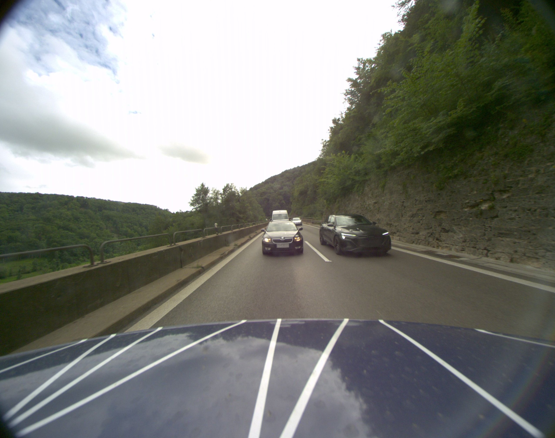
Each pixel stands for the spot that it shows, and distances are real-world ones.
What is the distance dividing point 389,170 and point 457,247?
7.35 m

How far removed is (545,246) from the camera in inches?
184

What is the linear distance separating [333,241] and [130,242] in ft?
276

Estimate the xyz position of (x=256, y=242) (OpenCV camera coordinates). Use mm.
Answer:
(-1542, 1680, 14275)

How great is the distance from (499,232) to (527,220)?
2.23 feet

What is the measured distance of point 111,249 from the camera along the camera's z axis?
3.95 m

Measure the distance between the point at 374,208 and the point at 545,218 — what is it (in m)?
9.23

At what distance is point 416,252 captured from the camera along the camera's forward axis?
8307 millimetres

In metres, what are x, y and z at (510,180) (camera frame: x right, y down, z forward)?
(6.86, -1.13, 5.77)

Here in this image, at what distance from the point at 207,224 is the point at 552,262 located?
78.3 meters

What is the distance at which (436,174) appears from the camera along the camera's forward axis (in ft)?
28.0

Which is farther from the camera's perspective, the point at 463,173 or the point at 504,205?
the point at 463,173

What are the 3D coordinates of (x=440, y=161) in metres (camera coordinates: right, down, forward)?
(7.22, -2.55, 8.73)

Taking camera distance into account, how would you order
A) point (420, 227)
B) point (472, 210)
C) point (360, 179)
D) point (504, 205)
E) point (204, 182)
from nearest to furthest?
1. point (504, 205)
2. point (472, 210)
3. point (420, 227)
4. point (360, 179)
5. point (204, 182)

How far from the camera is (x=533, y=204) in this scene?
5.11m

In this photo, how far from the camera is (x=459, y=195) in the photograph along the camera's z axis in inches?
291

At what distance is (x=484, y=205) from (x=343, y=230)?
4.65 meters

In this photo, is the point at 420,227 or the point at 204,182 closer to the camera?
the point at 420,227

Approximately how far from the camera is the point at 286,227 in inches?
453

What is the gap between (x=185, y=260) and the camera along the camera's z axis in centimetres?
641

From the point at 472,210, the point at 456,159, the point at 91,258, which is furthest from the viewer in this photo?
the point at 456,159

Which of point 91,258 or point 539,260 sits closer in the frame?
point 91,258

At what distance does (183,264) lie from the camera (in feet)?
20.5
